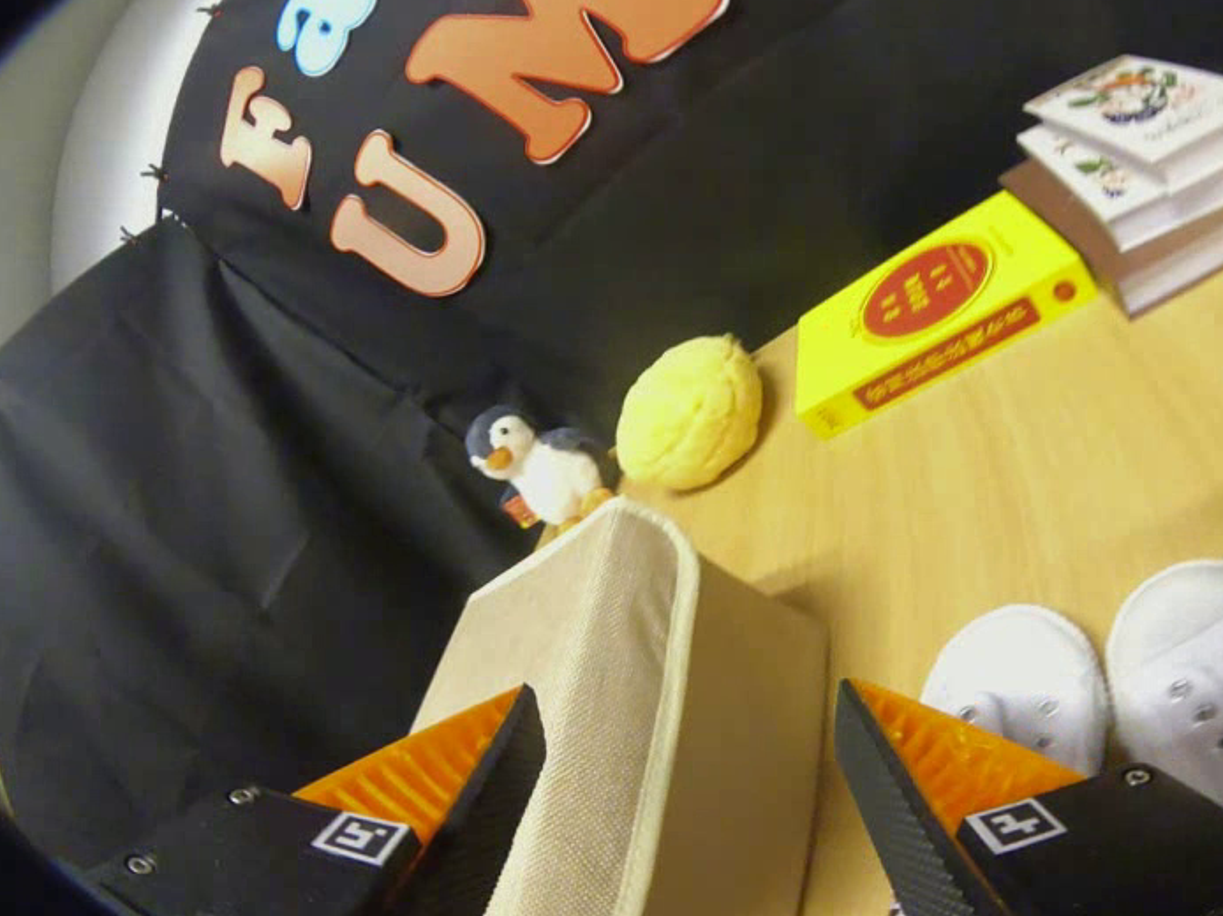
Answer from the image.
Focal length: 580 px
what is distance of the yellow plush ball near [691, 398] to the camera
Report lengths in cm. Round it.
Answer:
54 cm from the camera.
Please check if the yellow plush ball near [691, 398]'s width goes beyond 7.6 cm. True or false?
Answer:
true
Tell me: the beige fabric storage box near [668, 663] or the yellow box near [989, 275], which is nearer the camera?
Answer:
The nearer one is the beige fabric storage box.
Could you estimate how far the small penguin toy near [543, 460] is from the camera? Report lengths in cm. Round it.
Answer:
75 cm from the camera.
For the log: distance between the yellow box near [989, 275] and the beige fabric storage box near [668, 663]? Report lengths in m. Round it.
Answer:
They're about 0.40 m apart.
